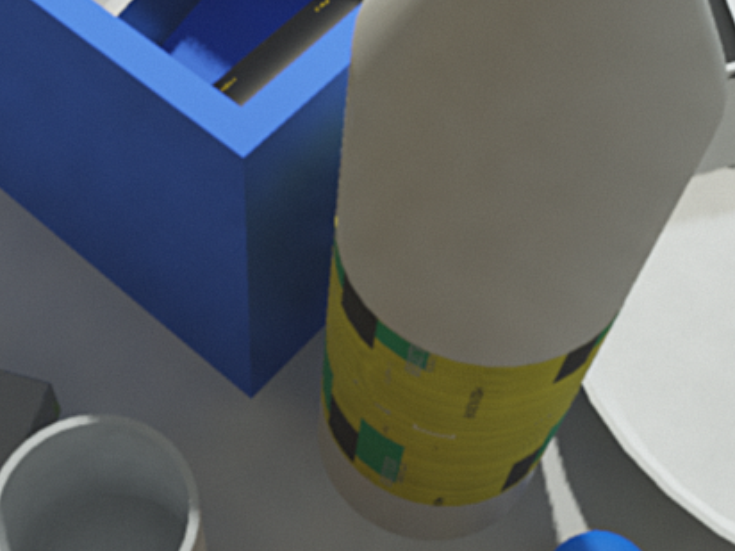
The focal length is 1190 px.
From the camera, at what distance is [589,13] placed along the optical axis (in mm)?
237

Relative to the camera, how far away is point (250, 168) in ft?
1.138

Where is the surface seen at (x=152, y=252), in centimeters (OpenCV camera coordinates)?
(-8.2, -0.9, 44.6)

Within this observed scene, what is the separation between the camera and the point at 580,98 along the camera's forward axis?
0.809 feet

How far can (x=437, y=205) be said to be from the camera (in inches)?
10.65

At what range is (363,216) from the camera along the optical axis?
0.997 feet

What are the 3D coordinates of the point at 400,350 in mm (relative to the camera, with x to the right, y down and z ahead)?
(9, 21, 336)

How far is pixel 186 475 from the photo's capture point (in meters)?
0.387

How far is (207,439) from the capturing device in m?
0.475

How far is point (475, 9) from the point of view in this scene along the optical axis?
9.61 inches

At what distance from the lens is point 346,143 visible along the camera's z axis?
0.986 feet
